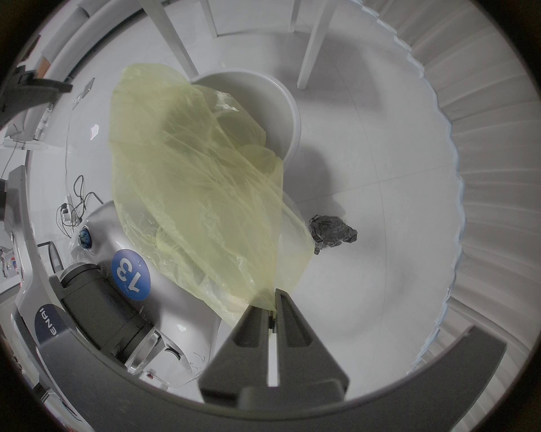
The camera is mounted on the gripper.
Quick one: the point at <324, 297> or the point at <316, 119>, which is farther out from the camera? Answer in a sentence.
I think the point at <324, 297>.

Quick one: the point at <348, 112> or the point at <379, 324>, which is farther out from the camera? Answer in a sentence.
I think the point at <379, 324>.

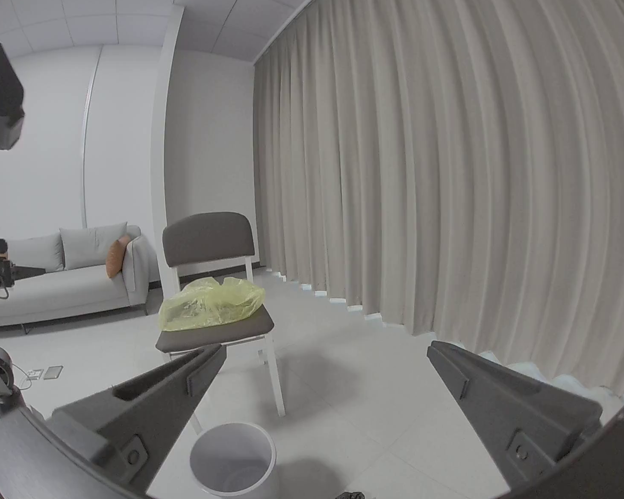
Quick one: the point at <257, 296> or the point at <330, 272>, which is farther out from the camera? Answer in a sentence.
I think the point at <330, 272>.

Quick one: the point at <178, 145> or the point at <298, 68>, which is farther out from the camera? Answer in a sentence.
I think the point at <178, 145>.

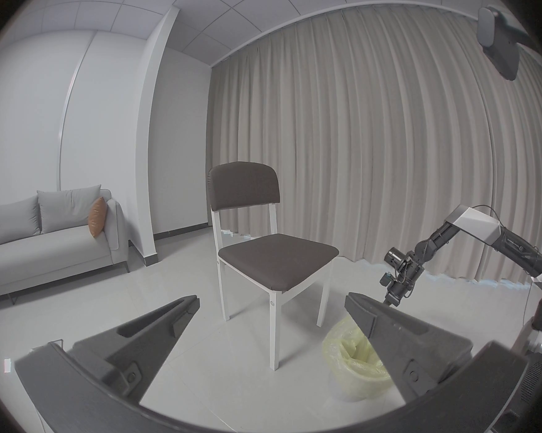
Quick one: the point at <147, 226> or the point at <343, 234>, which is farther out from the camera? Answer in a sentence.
I think the point at <343, 234>.

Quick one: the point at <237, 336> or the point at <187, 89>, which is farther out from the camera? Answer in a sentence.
I think the point at <187, 89>.

